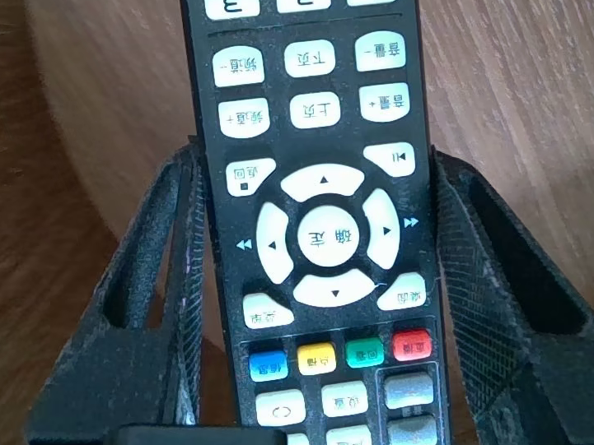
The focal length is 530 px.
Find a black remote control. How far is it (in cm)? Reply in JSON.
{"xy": [311, 125], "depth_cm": 10.7}
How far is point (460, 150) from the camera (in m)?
0.186
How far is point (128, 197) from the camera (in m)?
0.200
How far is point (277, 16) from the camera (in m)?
0.105
